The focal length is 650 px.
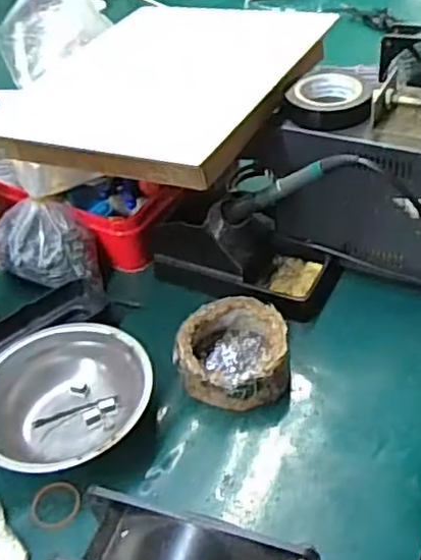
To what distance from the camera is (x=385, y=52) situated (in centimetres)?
64.7

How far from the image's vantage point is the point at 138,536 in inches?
12.59

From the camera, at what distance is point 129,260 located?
2.012ft

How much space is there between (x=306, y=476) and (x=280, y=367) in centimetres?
8.0

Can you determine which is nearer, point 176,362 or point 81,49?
point 176,362

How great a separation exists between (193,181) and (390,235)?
177mm

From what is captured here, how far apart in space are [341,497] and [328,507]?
0.47 inches

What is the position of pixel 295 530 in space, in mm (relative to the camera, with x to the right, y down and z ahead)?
(55, 165, 418)

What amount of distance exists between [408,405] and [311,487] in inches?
3.89

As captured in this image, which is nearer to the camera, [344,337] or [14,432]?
[14,432]

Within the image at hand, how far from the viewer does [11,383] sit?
498mm

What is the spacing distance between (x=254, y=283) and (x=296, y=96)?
0.536ft

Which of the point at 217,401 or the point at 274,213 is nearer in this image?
the point at 217,401

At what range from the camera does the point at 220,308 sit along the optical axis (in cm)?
52.3

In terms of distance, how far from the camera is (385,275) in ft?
1.848

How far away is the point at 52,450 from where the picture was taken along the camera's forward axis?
485 mm

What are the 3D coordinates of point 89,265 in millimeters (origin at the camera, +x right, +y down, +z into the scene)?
(-106, -12, 589)

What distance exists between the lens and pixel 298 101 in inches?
20.25

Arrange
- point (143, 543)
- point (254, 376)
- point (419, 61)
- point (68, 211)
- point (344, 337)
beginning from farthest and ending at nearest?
point (419, 61)
point (68, 211)
point (344, 337)
point (254, 376)
point (143, 543)

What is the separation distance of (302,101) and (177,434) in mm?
274

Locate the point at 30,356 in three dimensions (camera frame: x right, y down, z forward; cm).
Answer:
(-13.6, 5.9, 50.8)

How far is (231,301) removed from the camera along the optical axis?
0.523m

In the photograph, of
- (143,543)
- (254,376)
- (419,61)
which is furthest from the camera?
(419,61)
